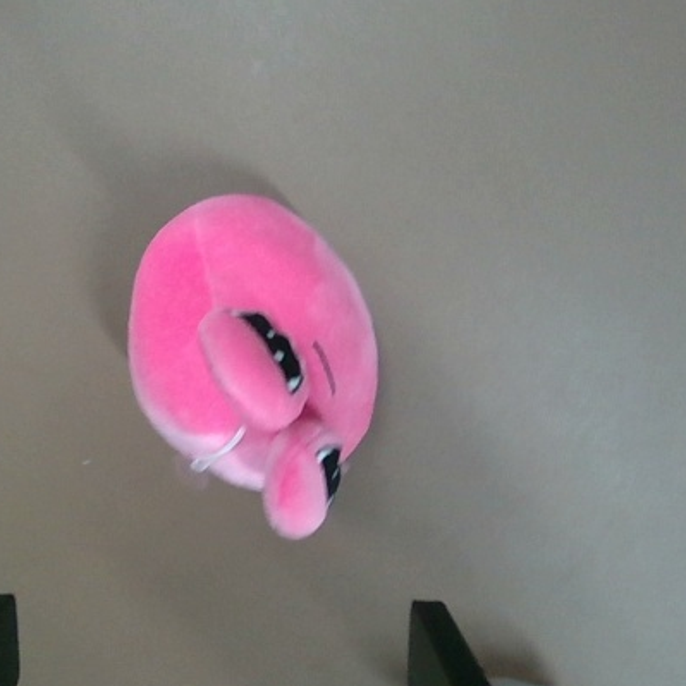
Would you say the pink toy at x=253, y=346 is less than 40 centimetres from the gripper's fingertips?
yes

